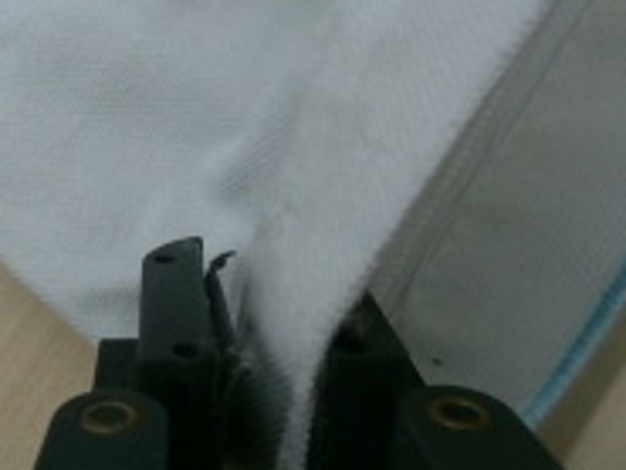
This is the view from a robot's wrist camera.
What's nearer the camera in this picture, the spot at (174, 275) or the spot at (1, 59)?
The spot at (174, 275)
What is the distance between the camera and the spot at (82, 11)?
6.3 inches
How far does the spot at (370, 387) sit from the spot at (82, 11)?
4.7 inches
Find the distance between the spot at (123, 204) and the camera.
5.8 inches
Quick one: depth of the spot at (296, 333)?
3.4 inches
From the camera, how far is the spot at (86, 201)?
6.0 inches
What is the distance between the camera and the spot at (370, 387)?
3.1 inches
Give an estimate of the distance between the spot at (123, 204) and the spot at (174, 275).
2.3 inches
